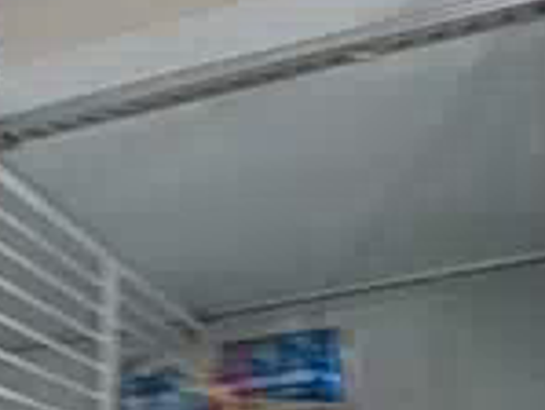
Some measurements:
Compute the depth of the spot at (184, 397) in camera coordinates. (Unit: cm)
43.4 centimetres
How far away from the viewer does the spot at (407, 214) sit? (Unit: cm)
47.7 centimetres
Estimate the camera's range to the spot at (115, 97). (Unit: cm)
34.7 centimetres
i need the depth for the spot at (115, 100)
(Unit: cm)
34.8 centimetres
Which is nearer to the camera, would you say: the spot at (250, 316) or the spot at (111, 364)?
the spot at (111, 364)
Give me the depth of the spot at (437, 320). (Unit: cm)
58.2 centimetres
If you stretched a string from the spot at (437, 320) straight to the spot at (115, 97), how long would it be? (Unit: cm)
32.9 centimetres
